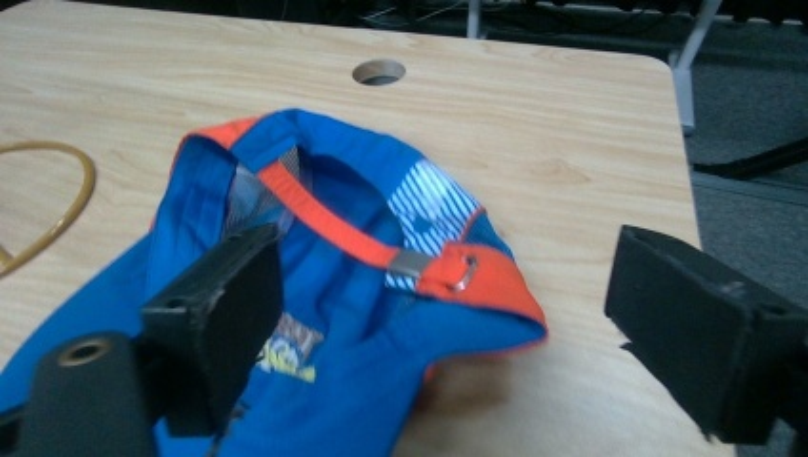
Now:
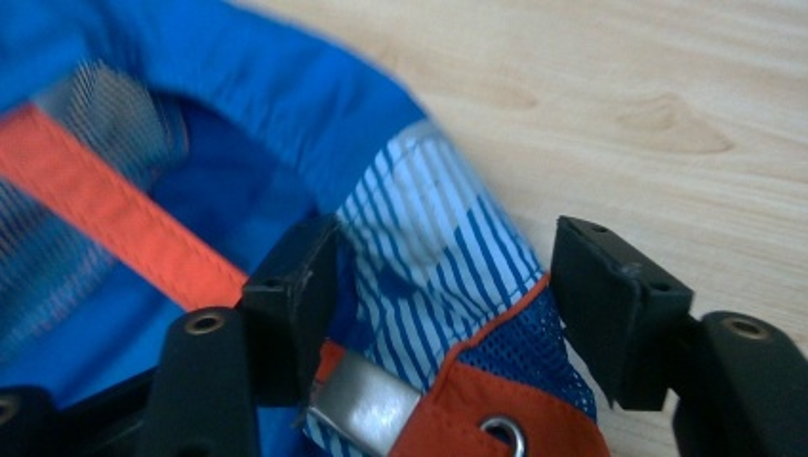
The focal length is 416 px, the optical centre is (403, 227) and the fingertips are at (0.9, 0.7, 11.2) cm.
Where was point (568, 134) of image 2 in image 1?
[504, 179]
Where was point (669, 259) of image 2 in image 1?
[557, 229]
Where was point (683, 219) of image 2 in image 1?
[563, 212]
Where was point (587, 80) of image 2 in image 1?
[515, 155]
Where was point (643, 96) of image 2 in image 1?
[543, 160]
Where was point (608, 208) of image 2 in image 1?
[526, 209]
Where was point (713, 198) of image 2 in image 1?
[579, 203]
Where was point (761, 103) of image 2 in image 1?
[604, 160]
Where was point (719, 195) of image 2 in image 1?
[582, 201]
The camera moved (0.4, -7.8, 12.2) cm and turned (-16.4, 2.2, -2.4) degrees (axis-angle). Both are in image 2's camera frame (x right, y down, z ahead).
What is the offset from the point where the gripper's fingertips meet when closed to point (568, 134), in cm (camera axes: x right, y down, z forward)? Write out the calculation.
Same point in image 1: (504, 179)
Lens distortion: small
Corrected for the turn = (504, 179) rotated by (16.4, -2.2, 2.4) degrees = (499, 56)
Shift in y = 56 - 134 = -78 px
Pixels from centre = 56 - 227 = -171 px
Depth = (focal length × move down - pixels from centre × move ahead) / shift = (416 × (-7.8) - (-171) × 12.2) / (-78) = (-3244.8 - (-2086.2)) / (-78) = -1158.6 / (-78) = 14.9 cm
Right of the camera = (x - centre x) × depth / focal length = (568 - 403) × 14.9 / 416 = 5.9 cm
Down from the camera = (y - centre y) × depth / focal length = (134 - 227) × 14.9 / 416 = -3.3 cm
Offset = (right, down, depth) - fingertips = (5.9, -3.3, 14.9) - (0.9, 0.7, 11.2) = (5.0, -4.0, 3.7) cm
Between the fingers? no
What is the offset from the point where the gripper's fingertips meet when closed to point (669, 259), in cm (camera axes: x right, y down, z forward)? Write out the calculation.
Same point in image 1: (557, 229)
Lens distortion: small
Corrected for the turn = (557, 229) rotated by (16.4, -2.2, 2.4) degrees = (547, 114)
Shift in y = 114 - 259 = -145 px
Pixels from centre = 114 - 227 = -113 px
Depth = (focal length × move down - pixels from centre × move ahead) / shift = (416 × (-7.8) - (-113) × 12.2) / (-145) = (-3244.8 - (-1378.6)) / (-145) = -1866.2 / (-145) = 12.9 cm
Right of the camera = (x - centre x) × depth / focal length = (669 - 403) × 12.9 / 416 = 8.2 cm
Down from the camera = (y - centre y) × depth / focal length = (259 - 227) × 12.9 / 416 = 1.0 cm
Offset = (right, down, depth) - fingertips = (8.2, 1.0, 12.9) - (0.9, 0.7, 11.2) = (7.3, 0.3, 1.7) cm
Between the fingers? no
